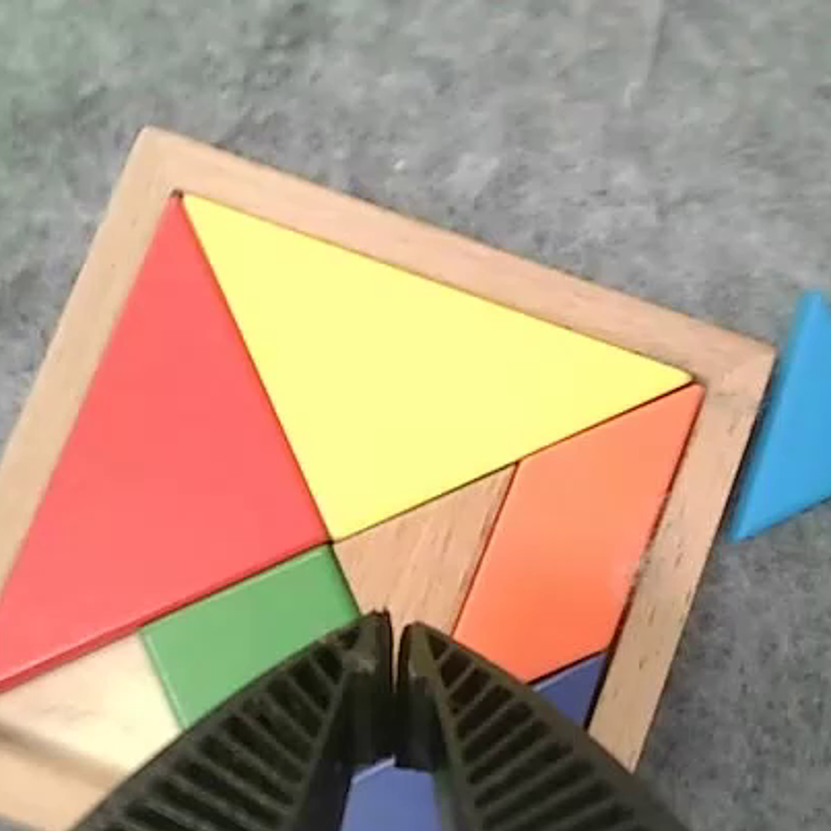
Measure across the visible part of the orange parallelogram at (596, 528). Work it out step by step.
True size ≈ 2.6 cm
Endpoints: (505, 495), (647, 547)
Size in the image = √((647 - 505)² + (547 - 495)²) = 151 px
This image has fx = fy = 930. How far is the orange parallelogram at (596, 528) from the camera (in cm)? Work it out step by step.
Distance = focal length · true size / size in the image = 930 · 2.6 / 151 = 16.0 cm
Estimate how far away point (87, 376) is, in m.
0.168
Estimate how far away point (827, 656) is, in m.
0.169
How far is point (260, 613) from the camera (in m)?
0.163
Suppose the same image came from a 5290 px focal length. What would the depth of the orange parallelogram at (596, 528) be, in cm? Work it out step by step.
Distance = focal length · true size / size in the image = 5290 · 2.6 / 151 = 91.1 cm
